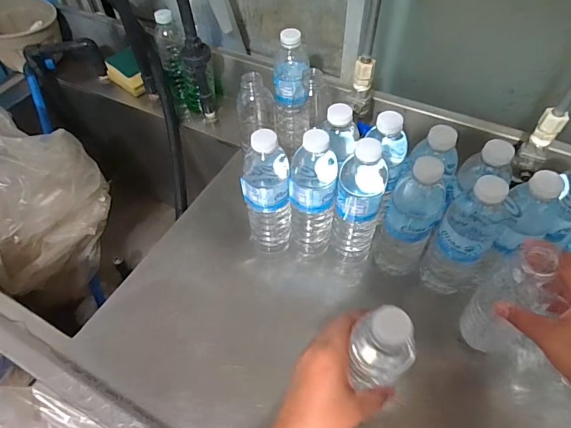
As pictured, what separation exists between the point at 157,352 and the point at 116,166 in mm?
672

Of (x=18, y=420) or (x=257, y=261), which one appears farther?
(x=18, y=420)

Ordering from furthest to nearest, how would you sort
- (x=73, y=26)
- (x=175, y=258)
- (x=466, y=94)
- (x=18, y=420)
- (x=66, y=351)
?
(x=73, y=26) > (x=18, y=420) > (x=466, y=94) > (x=175, y=258) > (x=66, y=351)

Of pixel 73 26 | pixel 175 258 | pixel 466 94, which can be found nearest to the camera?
pixel 175 258

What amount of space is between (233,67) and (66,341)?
56.7 centimetres

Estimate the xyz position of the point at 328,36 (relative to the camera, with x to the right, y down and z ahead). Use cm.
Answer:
(8.5, -35.3, 77.3)

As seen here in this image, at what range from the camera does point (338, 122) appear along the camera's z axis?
0.49 m

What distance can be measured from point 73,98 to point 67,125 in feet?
0.22

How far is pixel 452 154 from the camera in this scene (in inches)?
19.03

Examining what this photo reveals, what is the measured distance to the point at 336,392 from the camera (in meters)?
0.35

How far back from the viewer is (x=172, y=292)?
0.56 meters

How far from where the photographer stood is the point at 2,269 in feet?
2.26

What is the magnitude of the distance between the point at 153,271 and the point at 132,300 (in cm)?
5.1

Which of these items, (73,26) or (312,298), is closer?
(312,298)

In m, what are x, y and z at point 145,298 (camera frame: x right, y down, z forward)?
(-0.198, 0.120, 0.554)

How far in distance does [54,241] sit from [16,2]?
598 mm

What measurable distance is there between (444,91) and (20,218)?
31.03 inches

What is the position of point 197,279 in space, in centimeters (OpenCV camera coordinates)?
(-13.0, 9.7, 57.6)

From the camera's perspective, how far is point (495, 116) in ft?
2.23

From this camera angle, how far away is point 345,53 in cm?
72.7

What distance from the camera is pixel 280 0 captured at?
783 mm

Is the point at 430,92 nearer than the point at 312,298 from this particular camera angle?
No

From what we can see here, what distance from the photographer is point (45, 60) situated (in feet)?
2.86
